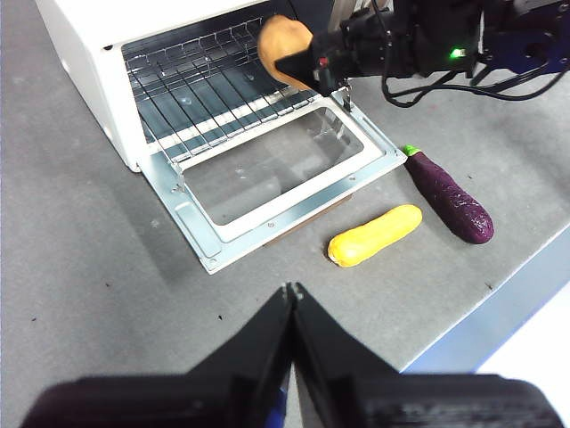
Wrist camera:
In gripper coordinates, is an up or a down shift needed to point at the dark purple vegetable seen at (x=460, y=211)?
Move the gripper down.
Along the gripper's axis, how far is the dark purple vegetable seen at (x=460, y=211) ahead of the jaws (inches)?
Around 14.3 inches to go.
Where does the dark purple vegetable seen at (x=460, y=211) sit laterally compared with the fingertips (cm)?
Something like 20.5 centimeters right.
